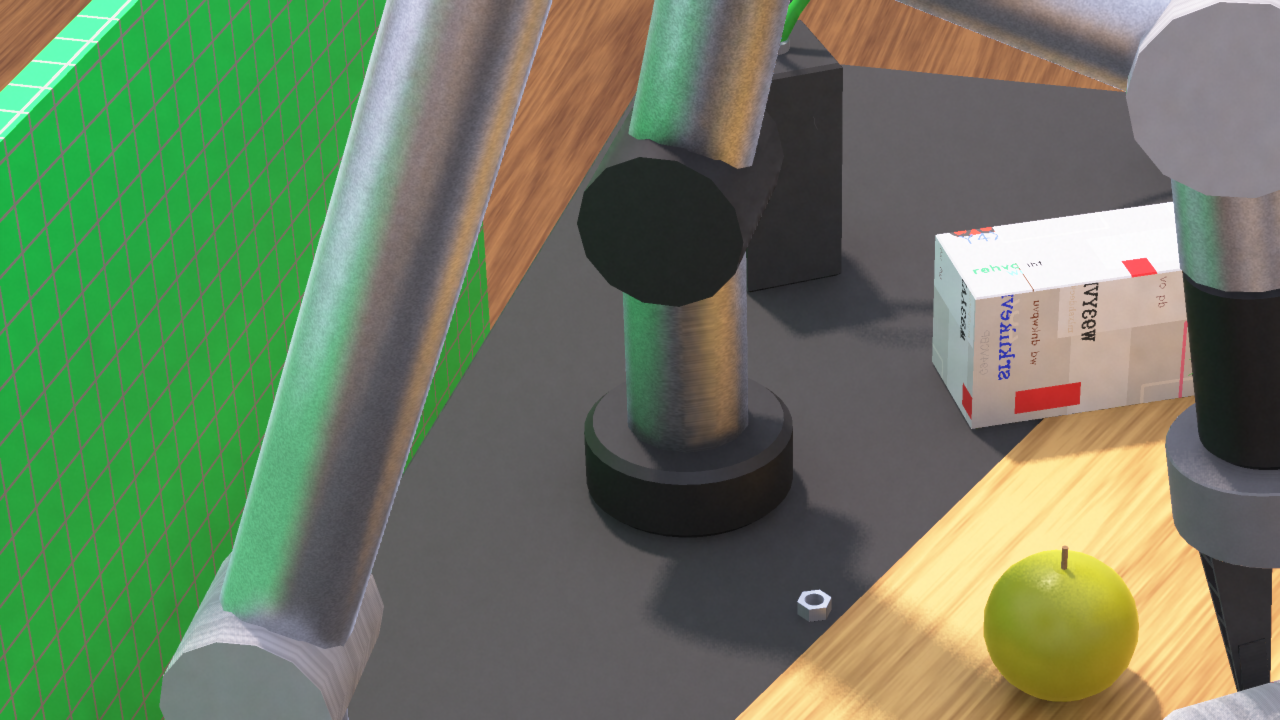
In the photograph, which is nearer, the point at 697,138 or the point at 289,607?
the point at 289,607

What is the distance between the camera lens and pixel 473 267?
1.84 metres

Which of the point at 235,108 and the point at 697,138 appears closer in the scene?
the point at 697,138

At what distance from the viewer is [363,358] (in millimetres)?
982

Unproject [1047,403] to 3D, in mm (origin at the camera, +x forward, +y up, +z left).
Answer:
(1384, -20, -189)

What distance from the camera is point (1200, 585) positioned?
1276 mm

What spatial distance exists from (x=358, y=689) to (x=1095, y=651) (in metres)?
0.30

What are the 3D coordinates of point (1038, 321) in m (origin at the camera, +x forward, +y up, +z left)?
(1.359, 0.018, -0.182)

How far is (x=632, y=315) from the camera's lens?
4.234 feet

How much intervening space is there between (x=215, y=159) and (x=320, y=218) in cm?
15.2

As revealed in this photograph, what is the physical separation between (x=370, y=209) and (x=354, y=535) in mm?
134

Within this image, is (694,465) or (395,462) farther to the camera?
(694,465)

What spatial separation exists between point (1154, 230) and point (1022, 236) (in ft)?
0.20

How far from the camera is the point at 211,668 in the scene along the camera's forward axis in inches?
41.42

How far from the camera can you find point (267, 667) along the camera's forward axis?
1047mm

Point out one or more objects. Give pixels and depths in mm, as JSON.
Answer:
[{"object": "box", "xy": [1061, 315], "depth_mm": 1360}]

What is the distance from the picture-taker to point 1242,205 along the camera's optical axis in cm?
89.4

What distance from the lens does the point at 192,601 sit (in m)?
1.47
